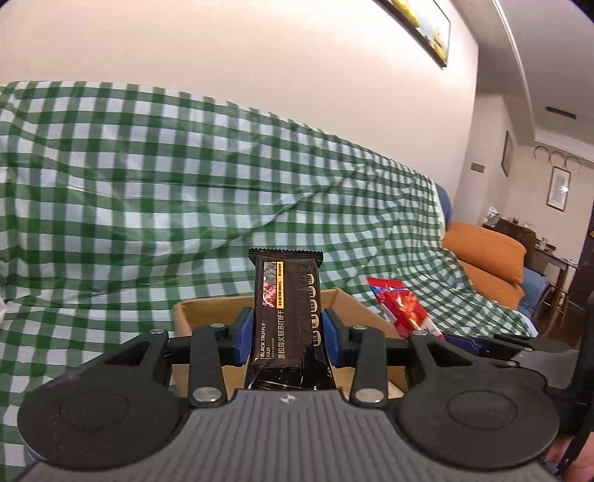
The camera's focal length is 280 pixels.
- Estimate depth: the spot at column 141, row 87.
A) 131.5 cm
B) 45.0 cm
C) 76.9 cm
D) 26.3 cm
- B
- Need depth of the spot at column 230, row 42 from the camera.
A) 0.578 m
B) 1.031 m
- A
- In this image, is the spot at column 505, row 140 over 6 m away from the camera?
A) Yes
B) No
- B
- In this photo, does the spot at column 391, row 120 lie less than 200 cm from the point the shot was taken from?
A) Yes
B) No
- A
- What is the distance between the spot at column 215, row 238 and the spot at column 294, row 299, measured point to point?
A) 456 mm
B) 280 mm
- A
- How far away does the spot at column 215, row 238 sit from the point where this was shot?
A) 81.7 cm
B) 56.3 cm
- B
